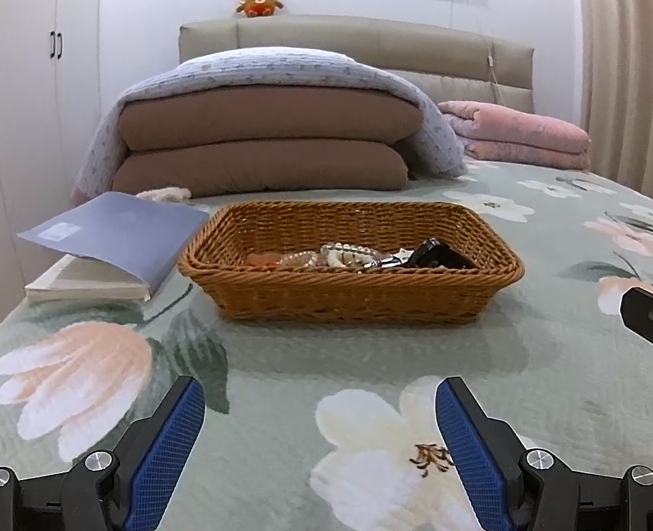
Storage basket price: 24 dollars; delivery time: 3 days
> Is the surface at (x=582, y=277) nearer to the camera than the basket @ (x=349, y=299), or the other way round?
The basket @ (x=349, y=299)
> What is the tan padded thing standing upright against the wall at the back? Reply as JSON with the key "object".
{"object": "headboard"}
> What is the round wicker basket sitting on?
The wicker basket is rectangular, not round, and it is sitting on a bed with a floral cover.
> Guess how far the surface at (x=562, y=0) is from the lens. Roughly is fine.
172 cm
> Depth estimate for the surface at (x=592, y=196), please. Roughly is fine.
92 cm
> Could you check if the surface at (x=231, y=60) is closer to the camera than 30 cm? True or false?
False
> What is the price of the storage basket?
24 dollars
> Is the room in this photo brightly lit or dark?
Brightly lit
